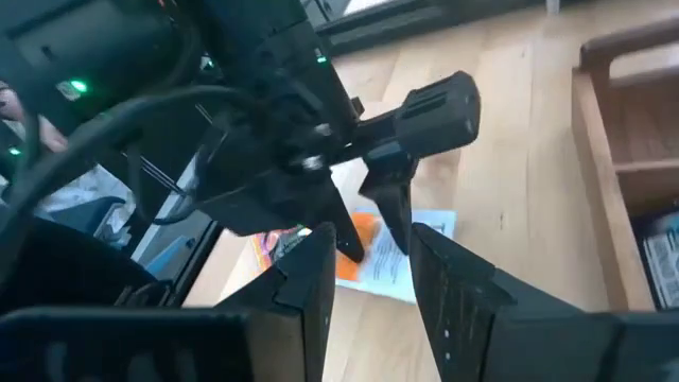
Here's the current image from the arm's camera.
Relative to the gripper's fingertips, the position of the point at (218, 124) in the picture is higher.
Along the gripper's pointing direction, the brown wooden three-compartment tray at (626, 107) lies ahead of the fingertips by 0.119 m.
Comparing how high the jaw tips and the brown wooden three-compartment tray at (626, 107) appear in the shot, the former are lower.
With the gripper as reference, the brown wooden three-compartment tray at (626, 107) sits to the right.
